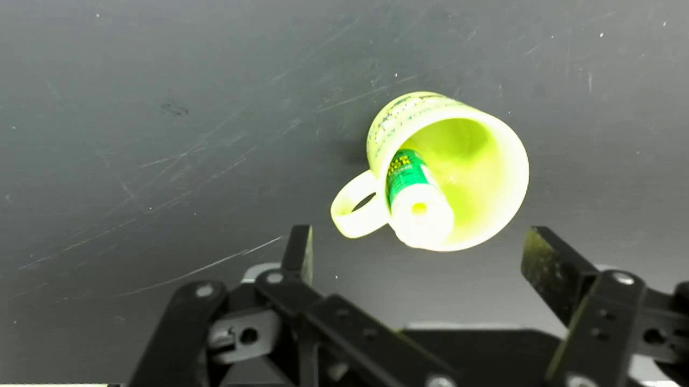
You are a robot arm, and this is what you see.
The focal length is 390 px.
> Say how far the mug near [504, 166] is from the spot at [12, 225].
around 389 millimeters
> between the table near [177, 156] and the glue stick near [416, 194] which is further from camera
the table
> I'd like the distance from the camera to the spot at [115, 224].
around 332 millimeters
